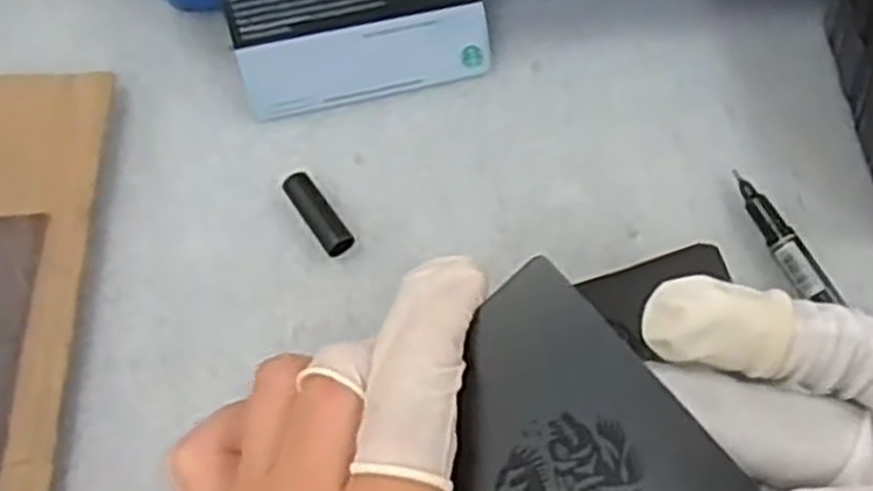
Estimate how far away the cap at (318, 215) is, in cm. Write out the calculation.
Opposite edges: (289, 174), (346, 254)
Real size ≈ 3.3 cm
Size in pixels = √((346 − 289)² + (254 − 174)²) = 98 px
Focal length ≈ 920 px
Distance from the camera = focal length × real size / size in pixels = 920 × 3.3 / 98 = 31.0 cm
